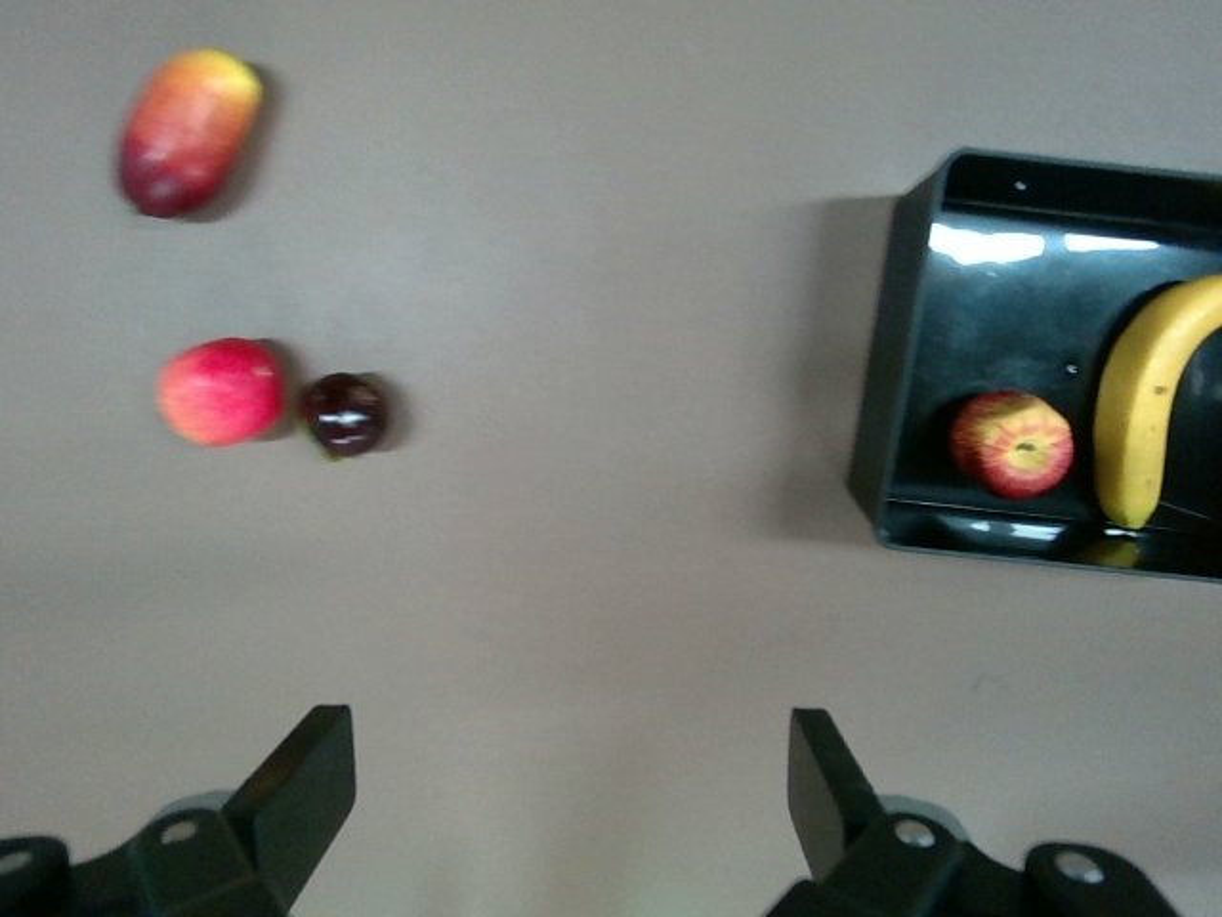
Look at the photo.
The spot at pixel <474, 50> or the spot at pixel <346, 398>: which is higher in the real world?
The spot at pixel <346, 398>
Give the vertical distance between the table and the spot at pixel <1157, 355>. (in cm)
4.0 centimetres
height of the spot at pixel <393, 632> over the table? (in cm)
0.0 centimetres
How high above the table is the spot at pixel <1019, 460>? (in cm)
6.6 centimetres
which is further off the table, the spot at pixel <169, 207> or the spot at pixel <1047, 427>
The spot at pixel <1047, 427>
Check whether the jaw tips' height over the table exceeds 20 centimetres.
Yes
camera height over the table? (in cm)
55.4 centimetres
